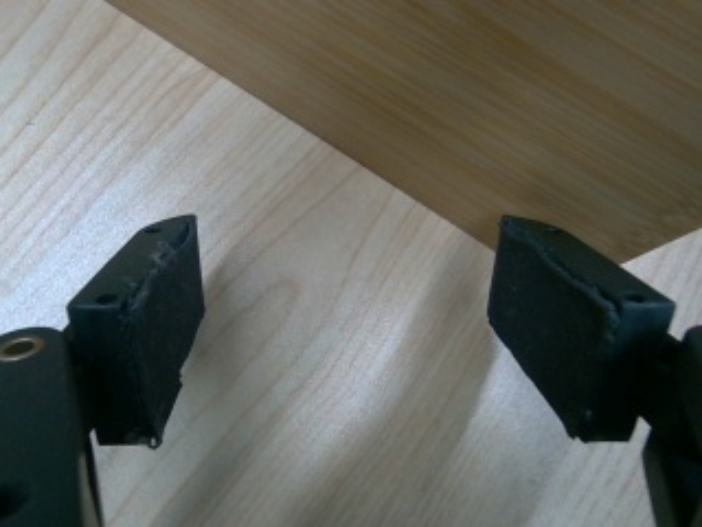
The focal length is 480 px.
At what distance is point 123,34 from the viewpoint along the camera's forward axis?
0.120 meters

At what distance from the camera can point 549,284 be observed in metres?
0.074

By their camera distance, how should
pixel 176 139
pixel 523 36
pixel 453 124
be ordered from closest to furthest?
1. pixel 523 36
2. pixel 453 124
3. pixel 176 139

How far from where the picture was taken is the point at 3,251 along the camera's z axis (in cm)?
9.9

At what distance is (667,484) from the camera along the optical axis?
0.196ft

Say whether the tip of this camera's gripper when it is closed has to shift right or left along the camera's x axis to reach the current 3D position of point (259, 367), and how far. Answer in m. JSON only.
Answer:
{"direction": "left", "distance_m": 0.021}

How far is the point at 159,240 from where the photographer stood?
0.260 ft

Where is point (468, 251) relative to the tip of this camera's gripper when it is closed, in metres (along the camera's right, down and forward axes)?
(0.026, -0.009, 0.002)

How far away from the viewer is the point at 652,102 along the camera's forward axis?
0.066 meters

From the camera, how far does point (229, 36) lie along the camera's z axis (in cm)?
10.5

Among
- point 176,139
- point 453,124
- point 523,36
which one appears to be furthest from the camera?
point 176,139

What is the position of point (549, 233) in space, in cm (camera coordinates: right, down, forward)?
(3.5, -0.5, 8.7)

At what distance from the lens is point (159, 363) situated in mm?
71

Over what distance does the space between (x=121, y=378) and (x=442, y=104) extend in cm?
7.0

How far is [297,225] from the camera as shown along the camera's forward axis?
11.1 cm

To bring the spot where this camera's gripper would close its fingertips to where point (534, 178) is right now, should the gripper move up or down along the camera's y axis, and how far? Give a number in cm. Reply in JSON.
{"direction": "up", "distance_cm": 2.2}

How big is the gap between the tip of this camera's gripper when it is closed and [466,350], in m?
0.027

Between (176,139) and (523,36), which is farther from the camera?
(176,139)

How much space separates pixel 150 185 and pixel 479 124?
0.074 metres

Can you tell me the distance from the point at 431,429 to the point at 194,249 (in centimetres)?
6.1

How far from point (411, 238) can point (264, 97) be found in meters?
0.051

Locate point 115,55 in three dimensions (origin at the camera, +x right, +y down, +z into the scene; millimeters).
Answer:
(-61, -54, 118)

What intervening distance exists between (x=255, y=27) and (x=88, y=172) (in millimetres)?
51

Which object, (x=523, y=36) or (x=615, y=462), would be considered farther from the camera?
(x=615, y=462)

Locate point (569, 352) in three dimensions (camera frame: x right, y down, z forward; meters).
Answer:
(0.032, 0.013, 0.072)
